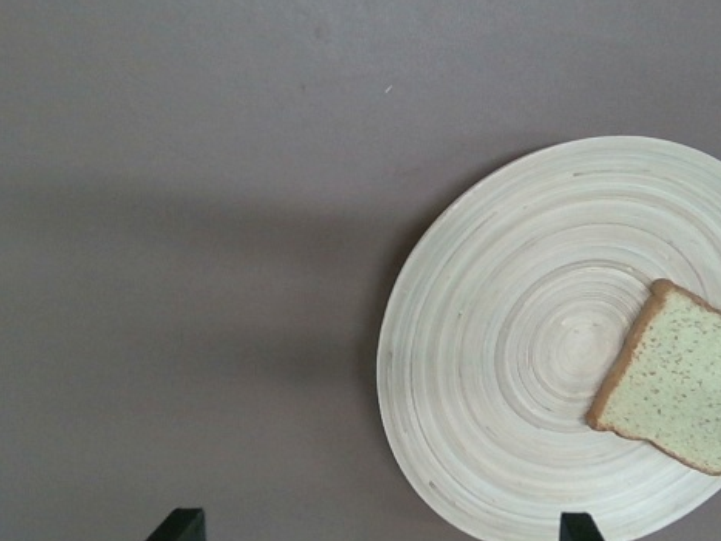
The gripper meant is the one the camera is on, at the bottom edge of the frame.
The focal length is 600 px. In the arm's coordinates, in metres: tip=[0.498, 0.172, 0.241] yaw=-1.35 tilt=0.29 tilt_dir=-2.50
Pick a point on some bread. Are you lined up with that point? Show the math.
Bread: pixel (704, 384)
Where the gripper would land: (361, 265)
Gap right in the image ≈ 0.229 m
Gap up in the image ≈ -0.087 m
Image right, in the arm's axes = (cos(yaw), sin(yaw)) = (cos(-1.35), sin(-1.35)) = (0.219, -0.976)
Image up, in the arm's axes = (-sin(yaw), cos(yaw)) = (0.976, 0.219)
Move = gap right × image right + gap up × image up = 0.229 × (0.219, -0.976) + (-0.087) × (0.976, 0.219) = (-0.035, -0.243) m
Goal = tip + move = (0.498, 0.172) + (-0.035, -0.243) = (0.463, -0.071) m
Distance to move = √((-0.035)² + (-0.243)²) = 0.246 m
Lined up (within 0.02 m)? 0.246 ≥ 0.02, so no
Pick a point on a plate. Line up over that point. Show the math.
Plate: pixel (519, 294)
Where the gripper would land: (361, 265)
Gap right in the image ≈ 0.104 m
Gap up in the image ≈ -0.023 m
Image right, in the arm's axes = (cos(yaw), sin(yaw)) = (cos(-1.35), sin(-1.35)) = (0.219, -0.976)
Image up, in the arm's axes = (-sin(yaw), cos(yaw)) = (0.976, 0.219)
Move = gap right × image right + gap up × image up = 0.104 × (0.219, -0.976) + (-0.023) × (0.976, 0.219) = (0.000, -0.107) m
Goal = tip + move = (0.498, 0.172) + (0.000, -0.107) = (0.498, 0.065) m
Distance to move = √(0.000² + (-0.107)²) = 0.107 m
Lined up to begin with (within 0.02 m)? 0.107 ≥ 0.02, so no
